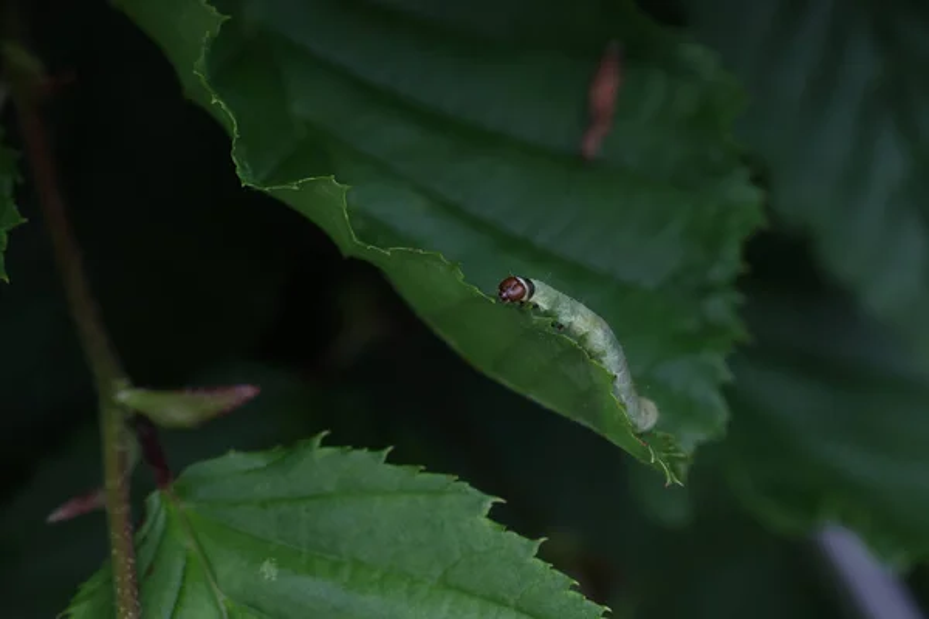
Looking at this photo, what's the depth of the caterpillar body segment?
(1) 0.30 meters
(2) 0.14 meters
Answer: (2)
